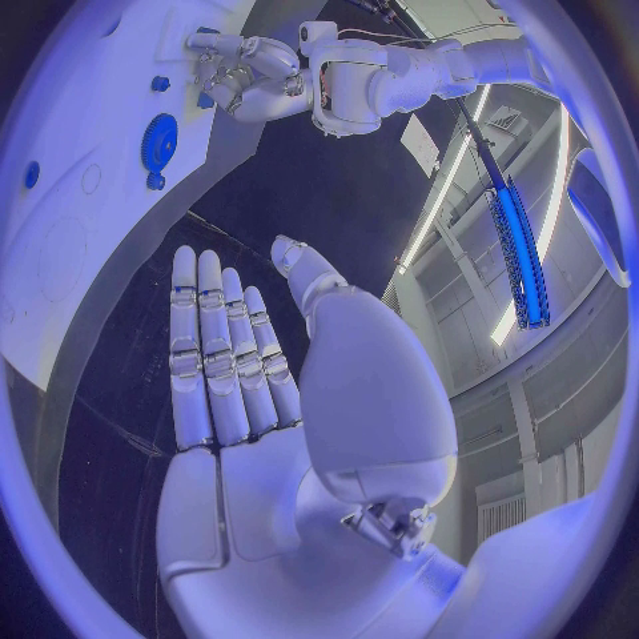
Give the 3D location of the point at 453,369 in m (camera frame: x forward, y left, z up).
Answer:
(2.015, -1.933, -0.559)

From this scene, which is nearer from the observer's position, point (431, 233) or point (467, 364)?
point (467, 364)

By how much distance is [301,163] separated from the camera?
80.4cm

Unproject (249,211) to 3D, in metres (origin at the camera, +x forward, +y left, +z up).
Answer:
(0.844, 0.334, 0.453)

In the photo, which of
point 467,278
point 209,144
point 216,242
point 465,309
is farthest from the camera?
point 465,309

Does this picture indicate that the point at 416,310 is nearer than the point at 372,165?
No

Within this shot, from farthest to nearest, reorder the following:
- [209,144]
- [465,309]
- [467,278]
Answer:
1. [465,309]
2. [467,278]
3. [209,144]

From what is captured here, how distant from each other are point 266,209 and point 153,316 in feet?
2.229

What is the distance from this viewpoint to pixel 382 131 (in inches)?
30.74

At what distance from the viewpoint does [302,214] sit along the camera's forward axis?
910 mm

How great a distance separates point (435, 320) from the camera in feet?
7.982

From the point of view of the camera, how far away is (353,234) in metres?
0.997

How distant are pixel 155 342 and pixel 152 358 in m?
0.054

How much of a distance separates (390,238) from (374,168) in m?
0.364

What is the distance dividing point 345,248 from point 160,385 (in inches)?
41.92

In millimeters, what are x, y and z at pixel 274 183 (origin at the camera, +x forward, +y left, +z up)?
(820, 200, 564)

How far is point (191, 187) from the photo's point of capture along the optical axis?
27.1 cm

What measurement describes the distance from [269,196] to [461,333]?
2741mm

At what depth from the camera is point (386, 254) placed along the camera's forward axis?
107.4 cm

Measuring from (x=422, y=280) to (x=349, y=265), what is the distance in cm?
218.3

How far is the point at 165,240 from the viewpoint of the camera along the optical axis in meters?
0.656

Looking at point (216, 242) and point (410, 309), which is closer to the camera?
point (216, 242)

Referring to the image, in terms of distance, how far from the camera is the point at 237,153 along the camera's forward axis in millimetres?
432
